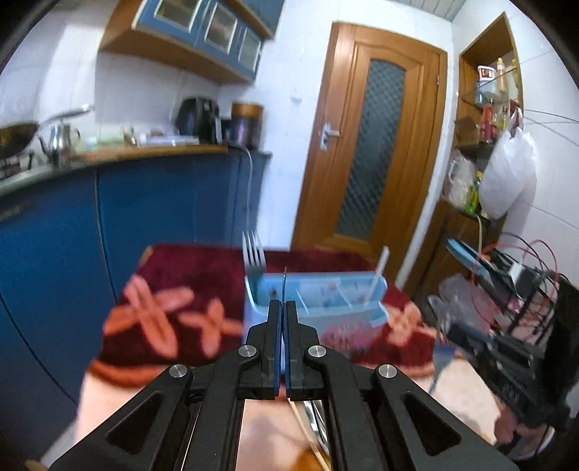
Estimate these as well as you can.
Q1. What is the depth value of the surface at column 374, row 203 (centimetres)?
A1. 137.6

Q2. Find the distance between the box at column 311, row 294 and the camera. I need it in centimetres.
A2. 27.9

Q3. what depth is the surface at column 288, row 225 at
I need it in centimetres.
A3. 165.5

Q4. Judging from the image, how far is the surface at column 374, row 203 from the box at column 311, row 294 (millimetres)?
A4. 1281

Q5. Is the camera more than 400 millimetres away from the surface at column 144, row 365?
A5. No

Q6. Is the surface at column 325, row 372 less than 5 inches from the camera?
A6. Yes

